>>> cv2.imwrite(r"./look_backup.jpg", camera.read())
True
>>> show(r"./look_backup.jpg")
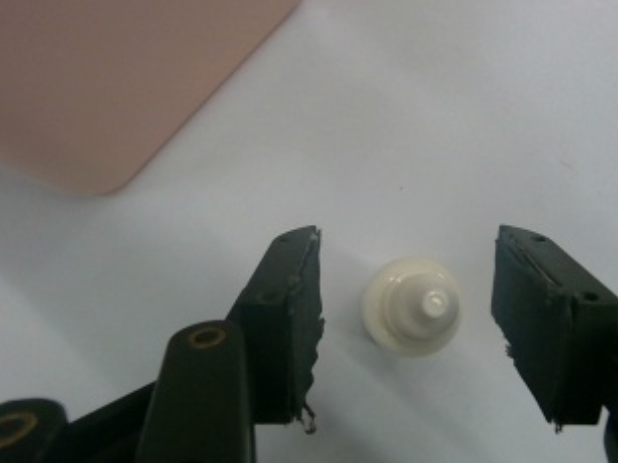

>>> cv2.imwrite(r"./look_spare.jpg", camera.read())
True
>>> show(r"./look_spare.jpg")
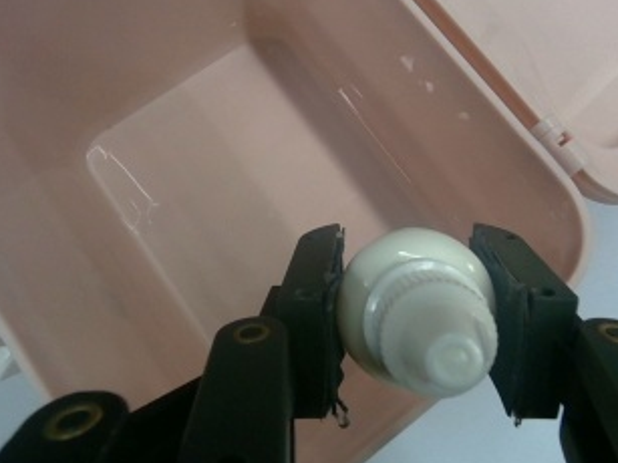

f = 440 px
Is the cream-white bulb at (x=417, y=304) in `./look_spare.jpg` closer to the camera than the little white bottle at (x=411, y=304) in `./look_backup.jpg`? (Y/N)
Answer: Y
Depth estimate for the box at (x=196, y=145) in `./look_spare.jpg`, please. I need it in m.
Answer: 0.261 m
